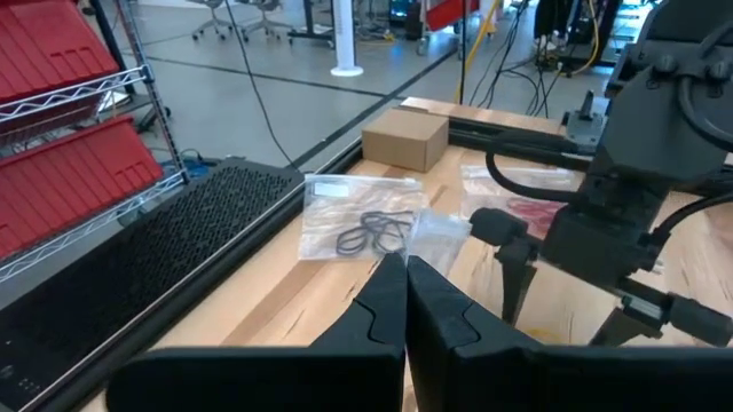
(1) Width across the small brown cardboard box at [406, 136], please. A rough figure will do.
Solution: 13 centimetres
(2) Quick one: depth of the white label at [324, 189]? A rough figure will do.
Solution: 49 centimetres
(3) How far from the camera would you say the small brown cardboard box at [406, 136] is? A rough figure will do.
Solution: 55 centimetres
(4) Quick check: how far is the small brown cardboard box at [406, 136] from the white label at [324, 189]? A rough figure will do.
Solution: 15 centimetres
